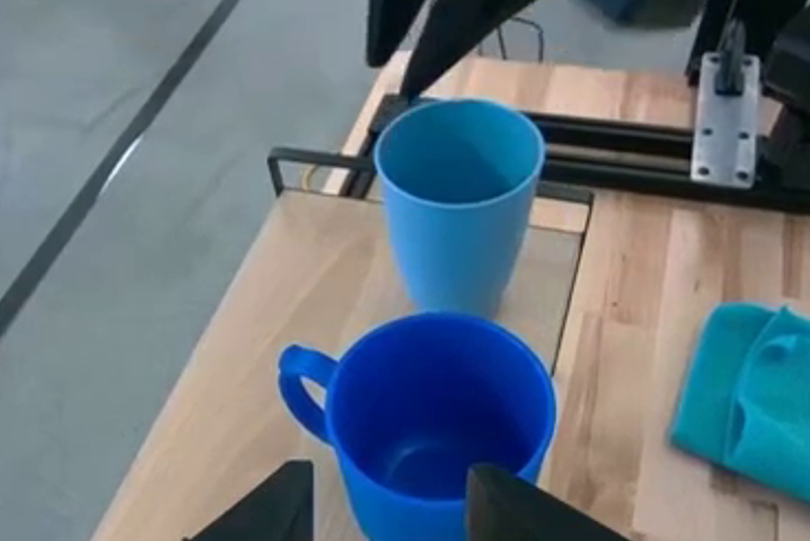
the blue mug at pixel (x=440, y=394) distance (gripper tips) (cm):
21.7
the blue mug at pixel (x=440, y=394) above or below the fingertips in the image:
above
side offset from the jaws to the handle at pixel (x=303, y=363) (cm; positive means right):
-2.1
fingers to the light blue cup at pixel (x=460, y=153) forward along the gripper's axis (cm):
29.2
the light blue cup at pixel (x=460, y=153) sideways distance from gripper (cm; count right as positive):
+5.9
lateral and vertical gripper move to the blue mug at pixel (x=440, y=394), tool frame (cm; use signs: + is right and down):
+4.0, +6.6
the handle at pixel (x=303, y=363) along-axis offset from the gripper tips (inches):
7.5
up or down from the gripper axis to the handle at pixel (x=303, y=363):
down
